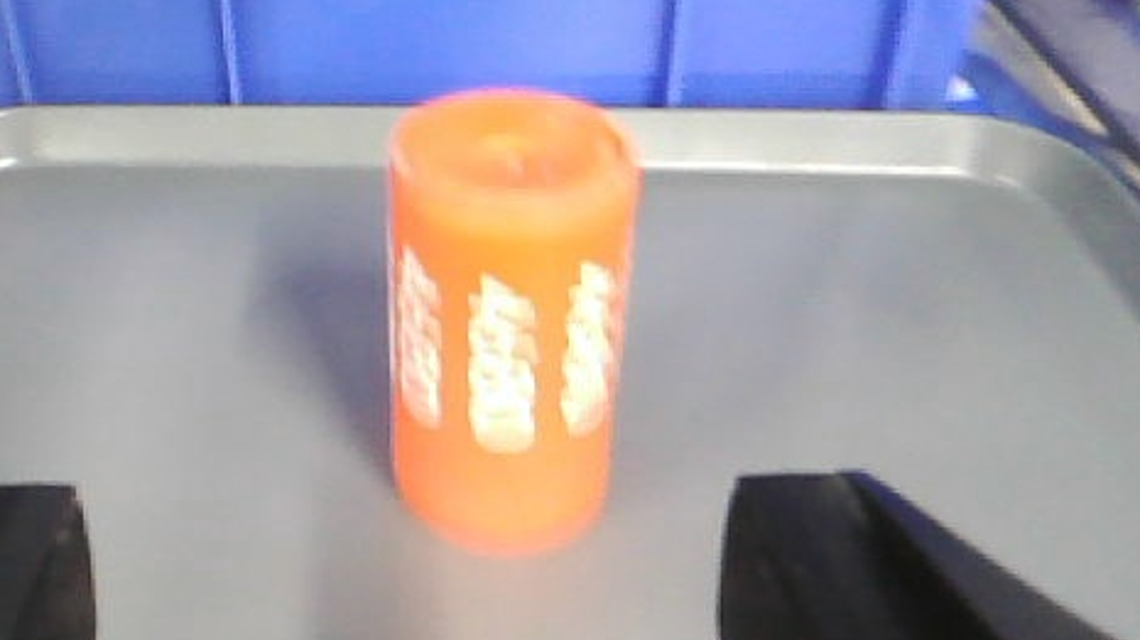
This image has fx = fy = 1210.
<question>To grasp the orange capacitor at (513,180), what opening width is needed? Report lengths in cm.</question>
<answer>4.3 centimeters.</answer>
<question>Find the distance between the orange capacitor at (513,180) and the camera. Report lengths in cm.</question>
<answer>21.4 centimeters.</answer>
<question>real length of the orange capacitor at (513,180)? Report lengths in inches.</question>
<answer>3.7 inches.</answer>
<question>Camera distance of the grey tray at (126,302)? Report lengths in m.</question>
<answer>0.327 meters.</answer>
